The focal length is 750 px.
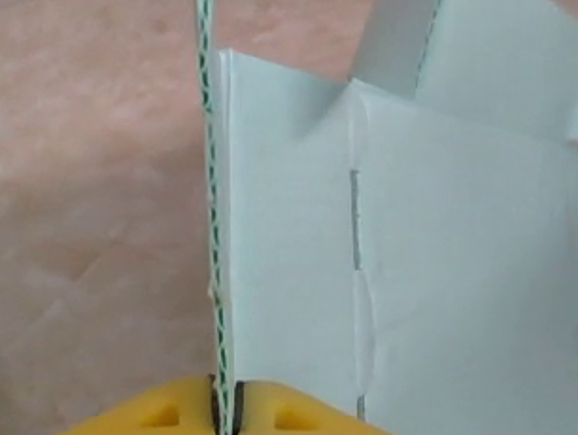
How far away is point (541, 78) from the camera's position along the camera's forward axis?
22.4 cm

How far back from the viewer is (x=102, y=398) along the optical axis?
0.33 meters

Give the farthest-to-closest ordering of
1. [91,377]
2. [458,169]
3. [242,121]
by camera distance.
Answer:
[91,377], [458,169], [242,121]

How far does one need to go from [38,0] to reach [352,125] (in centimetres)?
45.2

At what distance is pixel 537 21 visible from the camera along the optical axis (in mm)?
208

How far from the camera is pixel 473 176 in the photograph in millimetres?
197

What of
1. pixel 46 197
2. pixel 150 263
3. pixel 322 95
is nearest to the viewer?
pixel 322 95

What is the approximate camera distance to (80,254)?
376 millimetres

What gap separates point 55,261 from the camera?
1.219 feet

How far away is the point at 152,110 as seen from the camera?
1.482 feet

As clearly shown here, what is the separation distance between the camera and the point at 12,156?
0.42 metres

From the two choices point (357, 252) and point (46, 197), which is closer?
point (357, 252)

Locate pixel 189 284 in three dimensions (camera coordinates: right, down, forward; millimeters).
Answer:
(-49, 32, 367)

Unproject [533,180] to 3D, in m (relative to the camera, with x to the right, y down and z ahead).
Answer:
(0.073, -0.012, 0.231)

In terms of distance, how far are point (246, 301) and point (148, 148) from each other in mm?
326

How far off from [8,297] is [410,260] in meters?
0.25

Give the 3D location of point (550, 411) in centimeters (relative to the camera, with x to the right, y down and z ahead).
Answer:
(7.6, 5.6, 23.1)

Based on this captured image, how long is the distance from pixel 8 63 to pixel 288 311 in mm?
415

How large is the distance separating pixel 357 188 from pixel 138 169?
0.940 feet

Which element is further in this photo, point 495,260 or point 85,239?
point 85,239

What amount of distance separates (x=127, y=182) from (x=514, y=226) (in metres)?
0.25

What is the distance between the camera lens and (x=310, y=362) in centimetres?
13.3
